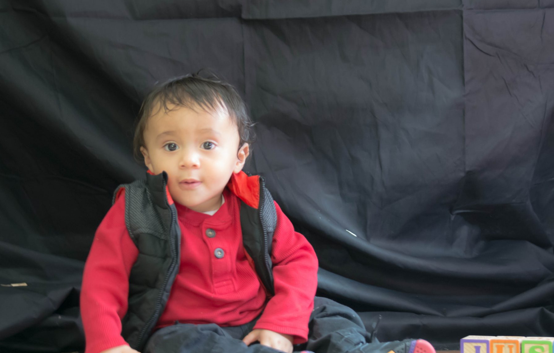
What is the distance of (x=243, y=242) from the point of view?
1.54 m

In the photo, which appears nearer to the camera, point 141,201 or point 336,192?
point 141,201

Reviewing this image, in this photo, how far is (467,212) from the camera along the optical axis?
6.66ft

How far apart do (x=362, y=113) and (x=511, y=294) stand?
2.10 feet

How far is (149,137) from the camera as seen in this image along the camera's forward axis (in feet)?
4.99

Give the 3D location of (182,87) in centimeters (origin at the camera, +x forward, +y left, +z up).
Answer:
(153, 20, 18)

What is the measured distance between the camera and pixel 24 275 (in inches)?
74.3

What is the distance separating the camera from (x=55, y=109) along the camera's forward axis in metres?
1.87

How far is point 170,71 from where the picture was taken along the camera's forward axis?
1897mm

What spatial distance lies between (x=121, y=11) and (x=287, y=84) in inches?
18.0

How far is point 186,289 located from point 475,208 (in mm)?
922

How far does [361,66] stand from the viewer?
6.41 ft

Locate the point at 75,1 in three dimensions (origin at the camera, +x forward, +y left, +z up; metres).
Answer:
(1.86, 0.50, 0.43)

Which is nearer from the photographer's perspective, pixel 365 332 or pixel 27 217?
pixel 365 332

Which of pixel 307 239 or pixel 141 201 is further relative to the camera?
pixel 307 239

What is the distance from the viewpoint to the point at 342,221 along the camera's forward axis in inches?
77.7

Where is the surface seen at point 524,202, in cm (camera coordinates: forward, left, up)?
(198, -67, -7)

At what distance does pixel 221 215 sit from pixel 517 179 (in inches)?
34.8

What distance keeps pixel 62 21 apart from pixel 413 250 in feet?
3.57

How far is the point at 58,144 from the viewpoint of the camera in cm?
192

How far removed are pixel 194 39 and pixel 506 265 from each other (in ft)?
3.32
